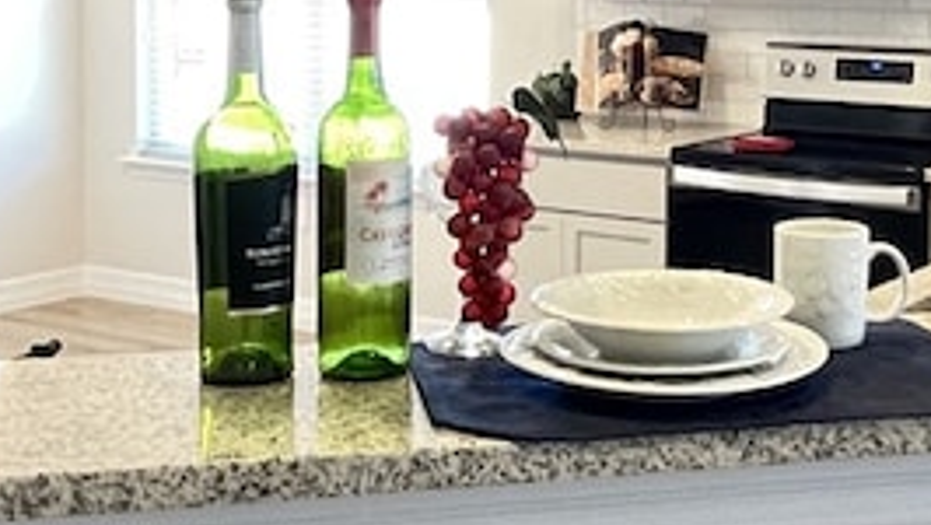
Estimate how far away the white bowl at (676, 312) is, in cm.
125.0
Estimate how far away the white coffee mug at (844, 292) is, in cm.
138.5
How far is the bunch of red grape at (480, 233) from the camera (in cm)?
125.6
